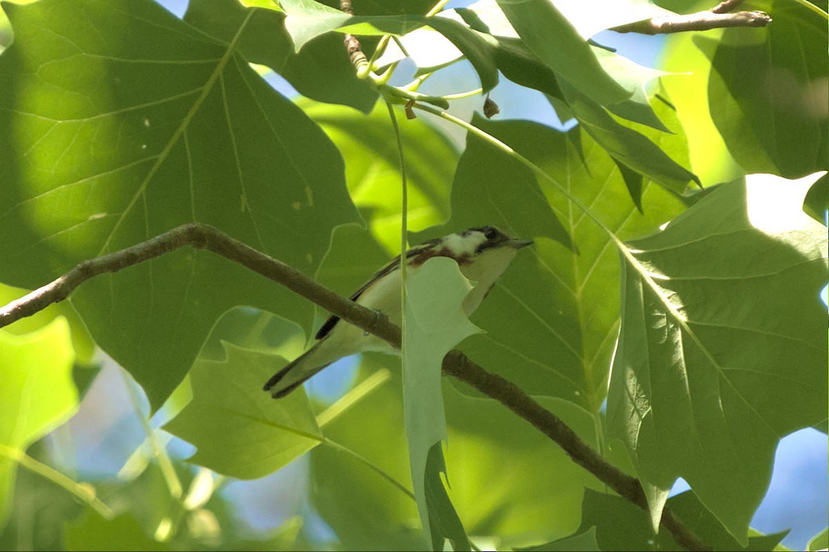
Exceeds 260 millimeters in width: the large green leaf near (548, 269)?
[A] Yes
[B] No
B

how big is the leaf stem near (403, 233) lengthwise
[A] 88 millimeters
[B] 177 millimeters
A

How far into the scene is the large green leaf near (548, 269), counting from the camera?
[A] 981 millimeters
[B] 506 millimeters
B

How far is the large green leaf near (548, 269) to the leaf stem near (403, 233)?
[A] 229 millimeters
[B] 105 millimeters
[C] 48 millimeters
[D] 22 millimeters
B

